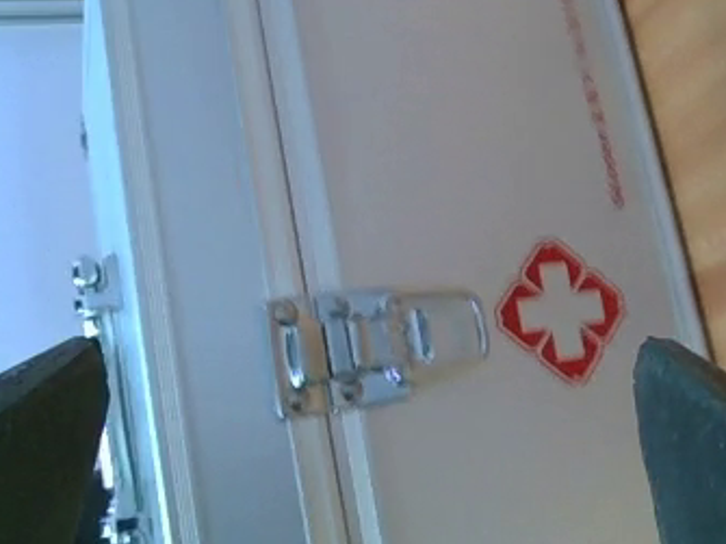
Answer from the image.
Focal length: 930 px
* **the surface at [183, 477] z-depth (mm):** 218
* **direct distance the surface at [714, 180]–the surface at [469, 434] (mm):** 102
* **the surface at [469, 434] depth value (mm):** 239
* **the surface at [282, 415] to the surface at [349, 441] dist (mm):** 18
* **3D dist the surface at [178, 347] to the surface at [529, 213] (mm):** 104
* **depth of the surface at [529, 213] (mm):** 261
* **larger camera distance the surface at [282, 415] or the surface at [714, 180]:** surface at [714, 180]
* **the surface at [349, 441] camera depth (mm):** 230
